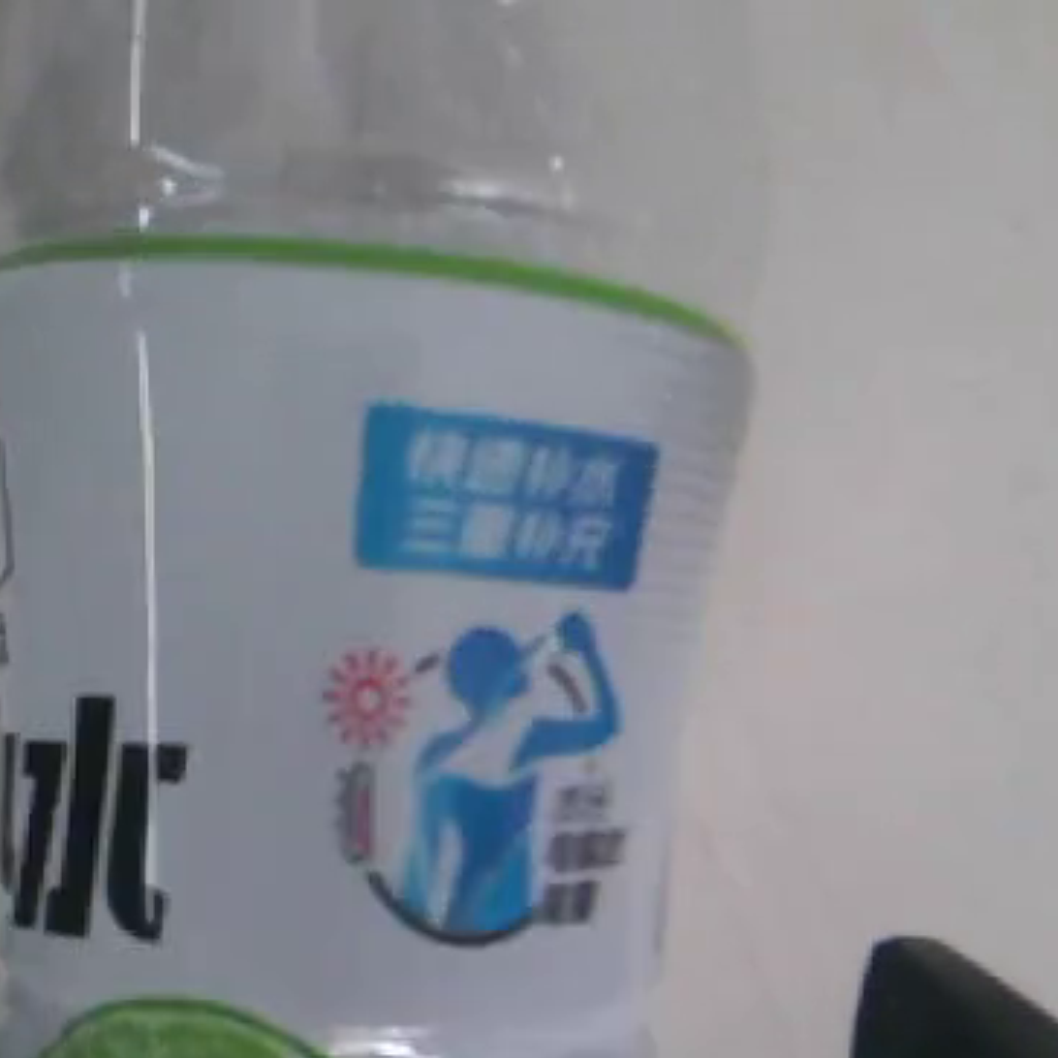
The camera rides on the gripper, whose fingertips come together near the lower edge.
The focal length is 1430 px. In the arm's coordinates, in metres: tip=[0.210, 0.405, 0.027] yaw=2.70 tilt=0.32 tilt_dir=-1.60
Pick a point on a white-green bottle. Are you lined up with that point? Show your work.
White-green bottle: at (335, 728)
Spot straight below the gripper: (381, 1022)
Error right in the picture ≈ -0.002 m
Error up in the picture ≈ 0.027 m
Picture right, in the arm's axes = (cos(yaw), sin(yaw)) = (cos(2.70), sin(2.70)) = (-0.904, 0.427)
Picture up, in the arm's axes = (-sin(yaw), cos(yaw)) = (-0.427, -0.904)
Move = error right × picture right + error up × picture up = -0.002 × (-0.904, 0.427) + 0.027 × (-0.427, -0.904) = (-0.010, -0.025) m
Target = tip + move = (0.210, 0.405) + (-0.010, -0.025) = (0.200, 0.380) m
Length of the move = √((-0.010)² + (-0.025)²) = 0.027 m
Lined up (within 0.02 m)? 0.027 ≥ 0.02, so no
